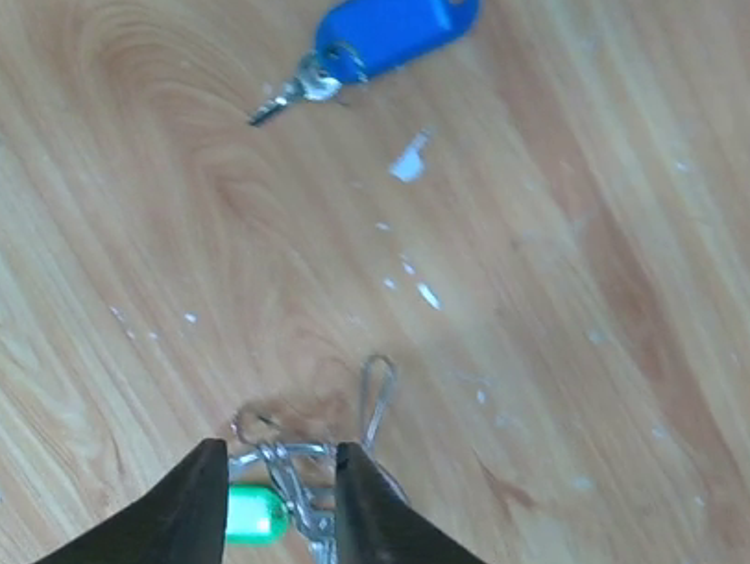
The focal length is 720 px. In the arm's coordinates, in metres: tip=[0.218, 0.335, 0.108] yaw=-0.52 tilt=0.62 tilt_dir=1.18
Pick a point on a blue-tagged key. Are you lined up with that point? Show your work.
Blue-tagged key: at (409, 17)
Going straight down, the gripper lands at: (315, 354)
Gap right in the picture ≈ 0.027 m
Gap up in the picture ≈ 0.102 m
Picture right, in the arm's axes = (cos(yaw), sin(yaw)) = (cos(-0.52), sin(-0.52)) = (0.868, -0.497)
Picture up, in the arm's axes = (-sin(yaw), cos(yaw)) = (0.497, 0.868)
Move = gap right · picture right + gap up · picture up = 0.027 · (0.868, -0.497) + 0.102 · (0.497, 0.868) = (0.074, 0.075) m
Target = tip + move = (0.218, 0.335) + (0.074, 0.075) = (0.292, 0.410) m
Distance to move = √(0.074² + 0.075²) = 0.105 m
Lined up (within 0.02 m)? 0.105 ≥ 0.02, so no
